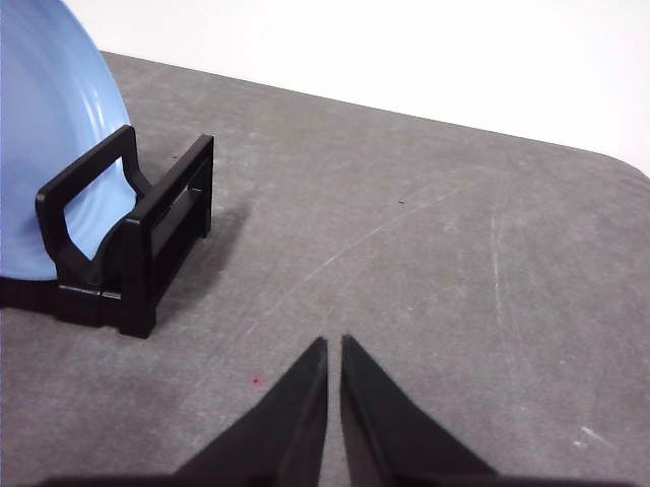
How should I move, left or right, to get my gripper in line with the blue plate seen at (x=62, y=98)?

Left

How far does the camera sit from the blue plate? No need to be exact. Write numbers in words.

Thirty-two centimetres

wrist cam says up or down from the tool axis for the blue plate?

Up

